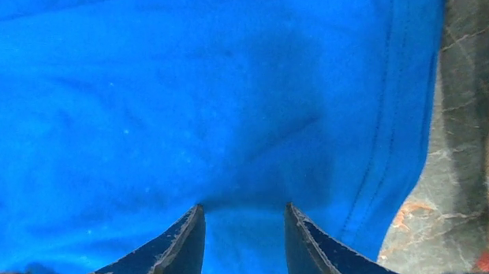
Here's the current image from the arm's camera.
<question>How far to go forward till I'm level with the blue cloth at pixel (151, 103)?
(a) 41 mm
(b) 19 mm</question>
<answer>(a) 41 mm</answer>
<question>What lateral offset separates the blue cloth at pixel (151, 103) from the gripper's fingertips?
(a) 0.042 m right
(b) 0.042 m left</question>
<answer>(b) 0.042 m left</answer>
